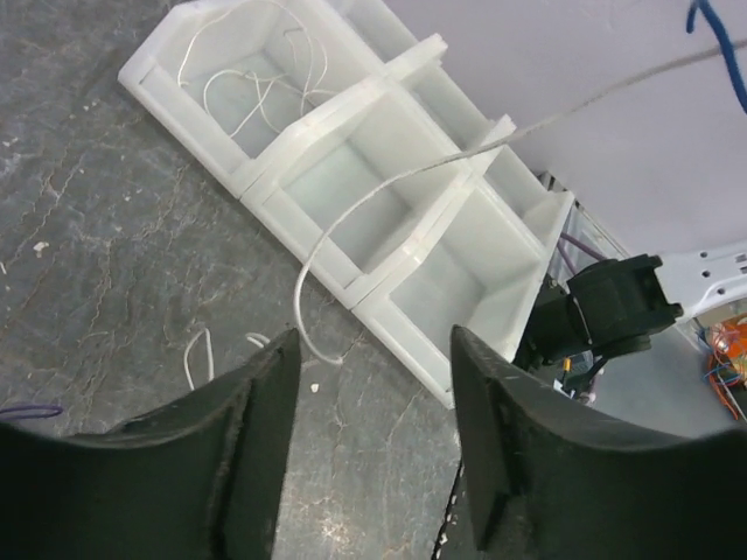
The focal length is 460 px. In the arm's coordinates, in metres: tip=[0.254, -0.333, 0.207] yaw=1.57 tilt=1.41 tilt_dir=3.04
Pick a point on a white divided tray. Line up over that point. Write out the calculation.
White divided tray: pixel (288, 84)
Going straight down, the gripper lands at: (215, 438)
Gap right in the picture ≈ 0.012 m
Gap up in the picture ≈ 0.340 m
Picture right, in the arm's axes = (cos(yaw), sin(yaw)) = (cos(1.57), sin(1.57)) = (0.001, 1.000)
Picture up, in the arm's axes = (-sin(yaw), cos(yaw)) = (-1.000, 0.001)
Move = gap right · picture right + gap up · picture up = 0.012 · (0.001, 1.000) + 0.340 · (-1.000, 0.001) = (-0.340, 0.012) m
Goal = tip + move = (0.254, -0.333) + (-0.340, 0.012) = (-0.086, -0.321) m
Distance to move = √((-0.340)² + 0.012²) = 0.340 m
Lined up to begin with (within 0.02 m)? 0.340 ≥ 0.02, so no
